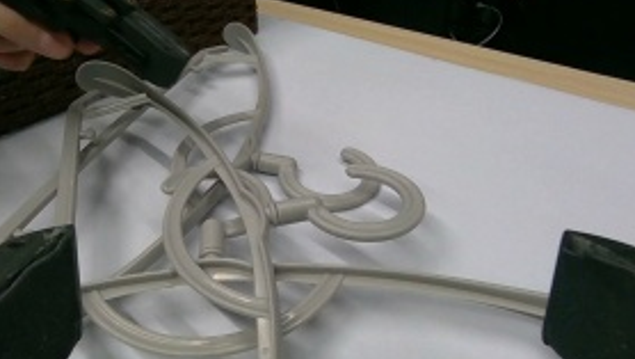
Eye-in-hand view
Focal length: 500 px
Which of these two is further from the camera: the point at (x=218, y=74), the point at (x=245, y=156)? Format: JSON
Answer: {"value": "point at (x=218, y=74)"}
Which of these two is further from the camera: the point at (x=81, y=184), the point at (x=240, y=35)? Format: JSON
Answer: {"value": "point at (x=240, y=35)"}
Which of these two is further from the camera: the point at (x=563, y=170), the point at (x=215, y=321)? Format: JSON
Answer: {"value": "point at (x=563, y=170)"}
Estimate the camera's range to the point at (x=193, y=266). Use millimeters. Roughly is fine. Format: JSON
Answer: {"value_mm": 222}
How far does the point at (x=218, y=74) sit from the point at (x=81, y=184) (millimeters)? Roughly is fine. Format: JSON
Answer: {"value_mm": 180}
